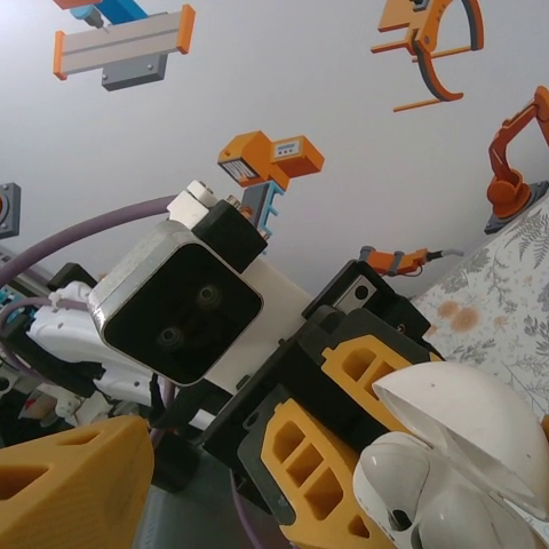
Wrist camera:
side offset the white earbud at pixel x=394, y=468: 0.01m to the right.
